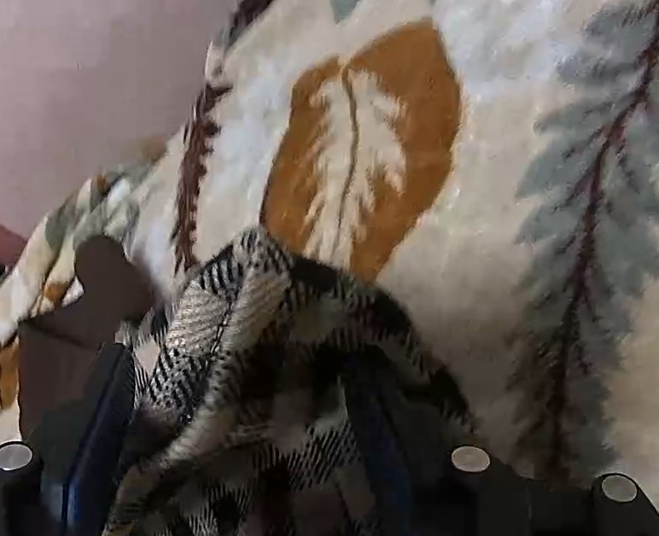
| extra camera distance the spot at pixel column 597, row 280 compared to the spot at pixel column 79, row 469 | 72 millimeters |
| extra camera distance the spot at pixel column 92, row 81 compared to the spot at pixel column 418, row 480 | 289 millimeters |
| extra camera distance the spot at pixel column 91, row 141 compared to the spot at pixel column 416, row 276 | 209 millimeters |
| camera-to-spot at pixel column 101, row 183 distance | 417 millimeters |
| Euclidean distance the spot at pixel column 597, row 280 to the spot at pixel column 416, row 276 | 69 millimeters |
